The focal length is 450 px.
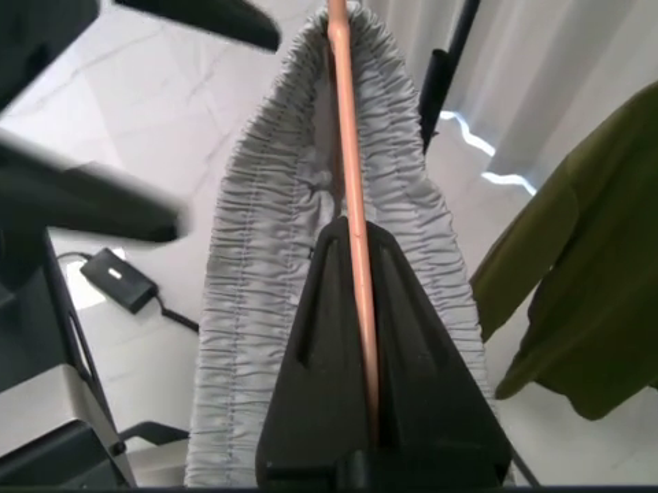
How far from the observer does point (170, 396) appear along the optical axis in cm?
106.1

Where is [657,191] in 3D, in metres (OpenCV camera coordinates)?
(0.325, -0.055, 0.441)

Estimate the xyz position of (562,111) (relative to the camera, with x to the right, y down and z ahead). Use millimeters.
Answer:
(705, -408, 1343)

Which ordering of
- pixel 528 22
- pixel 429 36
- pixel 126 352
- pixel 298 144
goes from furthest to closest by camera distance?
pixel 429 36 → pixel 528 22 → pixel 126 352 → pixel 298 144

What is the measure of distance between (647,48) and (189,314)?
1.32 metres

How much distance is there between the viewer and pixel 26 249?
1.339 ft

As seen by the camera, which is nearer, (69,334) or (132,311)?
(69,334)

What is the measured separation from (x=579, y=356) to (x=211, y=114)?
1441 millimetres

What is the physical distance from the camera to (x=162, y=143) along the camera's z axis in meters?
1.54

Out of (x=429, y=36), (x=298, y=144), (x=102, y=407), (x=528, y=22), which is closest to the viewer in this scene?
(x=298, y=144)

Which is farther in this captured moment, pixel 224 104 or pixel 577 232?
pixel 224 104

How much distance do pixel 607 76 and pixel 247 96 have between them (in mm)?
1196

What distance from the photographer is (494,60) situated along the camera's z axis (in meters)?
1.51

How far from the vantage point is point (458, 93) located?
168.4 centimetres

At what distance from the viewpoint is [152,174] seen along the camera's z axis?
4.764 feet

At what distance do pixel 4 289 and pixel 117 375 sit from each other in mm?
778

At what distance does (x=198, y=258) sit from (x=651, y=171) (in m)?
1.12

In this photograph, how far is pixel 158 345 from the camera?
1.13 metres

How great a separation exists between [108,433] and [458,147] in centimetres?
156.7

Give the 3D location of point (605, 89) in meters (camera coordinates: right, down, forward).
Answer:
(0.742, -0.422, 1.195)

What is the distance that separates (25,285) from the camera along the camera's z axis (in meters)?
0.39

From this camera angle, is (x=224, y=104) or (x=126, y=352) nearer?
(x=126, y=352)

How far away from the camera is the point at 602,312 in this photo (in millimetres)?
552
